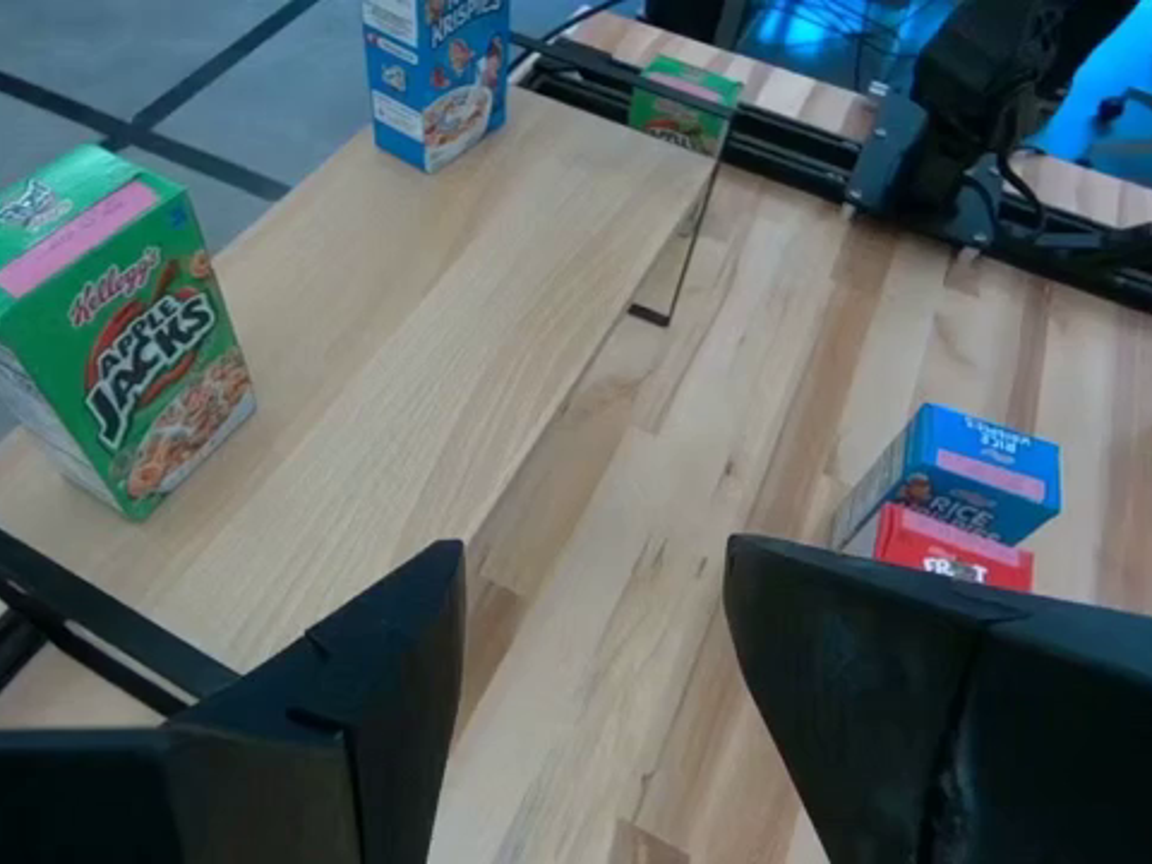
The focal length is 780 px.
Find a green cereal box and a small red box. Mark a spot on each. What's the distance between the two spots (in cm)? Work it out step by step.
Green cereal box: at (66, 274), depth ≈ 22.4 cm
Small red box: at (918, 541), depth ≈ 37.0 cm
Offset in the image plane ≈ 33.5 cm
Depth offset = 37.0 − 22.4 = 14.6 cm
Distance = √(offset in the image plane² + depth offset²) = √(33.5² + 14.6²) = 36.5 cm
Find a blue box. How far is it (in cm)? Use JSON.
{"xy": [438, 39], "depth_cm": 39.1}
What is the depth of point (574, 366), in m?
0.38
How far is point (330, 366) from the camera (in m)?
0.36
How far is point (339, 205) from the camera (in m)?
0.43
